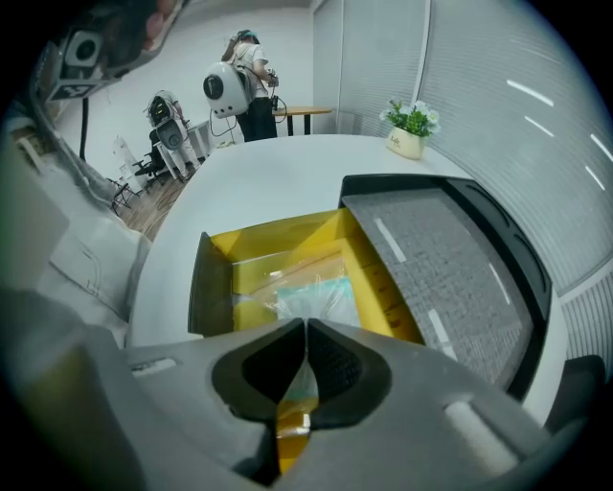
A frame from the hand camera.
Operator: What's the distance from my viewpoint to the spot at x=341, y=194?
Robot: Approximately 118 millimetres
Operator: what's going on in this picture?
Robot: a gripper is held over an open yellow-lined box with clear plastic packaging inside, on a white table with a potted plant, while a person with a white backpack stands in the background.
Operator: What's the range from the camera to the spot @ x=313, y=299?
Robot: Approximately 128 millimetres
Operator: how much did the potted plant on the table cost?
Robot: can't tell from the photo
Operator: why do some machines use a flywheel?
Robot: it stores rotational energy and helps keep the speed steady.
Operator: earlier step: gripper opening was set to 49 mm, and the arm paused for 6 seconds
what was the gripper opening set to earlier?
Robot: 49 mm
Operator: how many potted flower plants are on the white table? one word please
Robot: one
